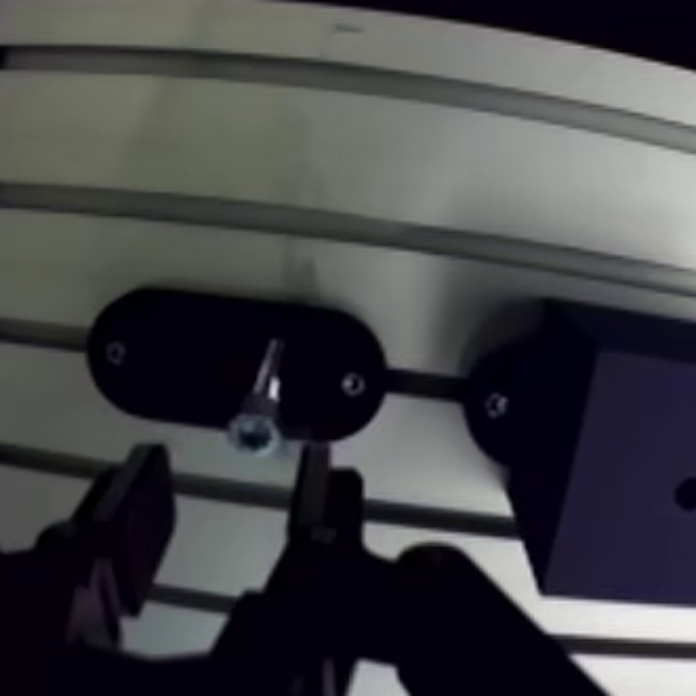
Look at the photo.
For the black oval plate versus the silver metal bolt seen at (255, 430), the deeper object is the black oval plate.
